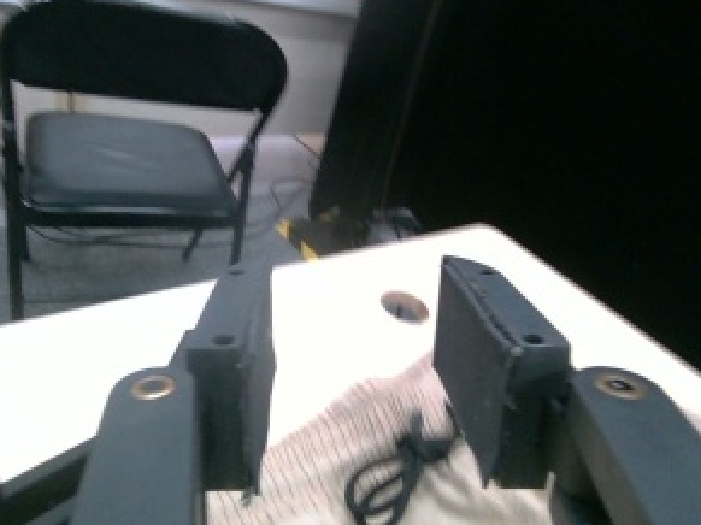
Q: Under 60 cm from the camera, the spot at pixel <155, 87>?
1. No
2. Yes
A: 1. No
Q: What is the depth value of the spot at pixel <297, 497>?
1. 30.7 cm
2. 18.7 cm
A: 1. 30.7 cm
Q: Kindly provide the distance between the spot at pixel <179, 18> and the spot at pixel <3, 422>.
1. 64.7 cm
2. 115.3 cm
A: 1. 64.7 cm
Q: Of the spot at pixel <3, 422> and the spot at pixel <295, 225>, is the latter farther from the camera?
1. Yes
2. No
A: 1. Yes
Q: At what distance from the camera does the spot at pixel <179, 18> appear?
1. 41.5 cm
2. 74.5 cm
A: 2. 74.5 cm
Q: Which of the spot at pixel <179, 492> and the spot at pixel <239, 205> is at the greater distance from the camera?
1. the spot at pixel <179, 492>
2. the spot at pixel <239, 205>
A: 2. the spot at pixel <239, 205>
